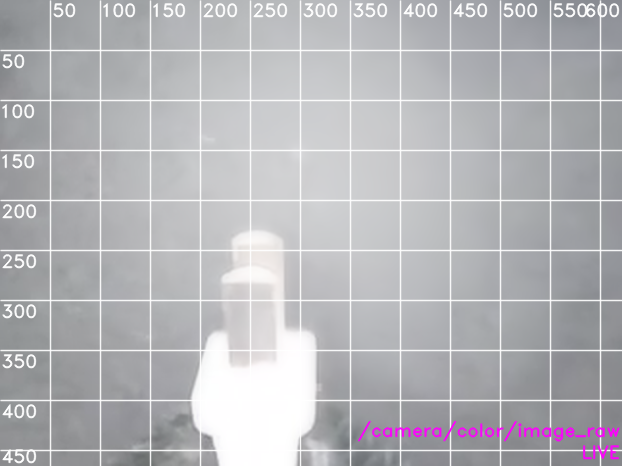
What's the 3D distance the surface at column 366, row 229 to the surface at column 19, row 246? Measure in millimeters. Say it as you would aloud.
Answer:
forty-five millimetres
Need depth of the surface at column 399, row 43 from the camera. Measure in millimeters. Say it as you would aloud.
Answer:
one hundred eight millimetres
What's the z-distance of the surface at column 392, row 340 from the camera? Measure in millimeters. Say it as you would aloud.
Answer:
one hundred nineteen millimetres
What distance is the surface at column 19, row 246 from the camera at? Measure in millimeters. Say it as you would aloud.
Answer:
one hundred thirteen millimetres
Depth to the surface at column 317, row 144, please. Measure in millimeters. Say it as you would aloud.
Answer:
one hundred eleven millimetres
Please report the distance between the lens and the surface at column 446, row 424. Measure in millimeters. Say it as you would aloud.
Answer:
one hundred twenty-four millimetres
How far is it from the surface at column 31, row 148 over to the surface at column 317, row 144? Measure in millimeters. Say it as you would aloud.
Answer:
thirty-five millimetres
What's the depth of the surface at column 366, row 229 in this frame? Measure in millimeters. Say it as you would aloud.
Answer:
one hundred fifteen millimetres
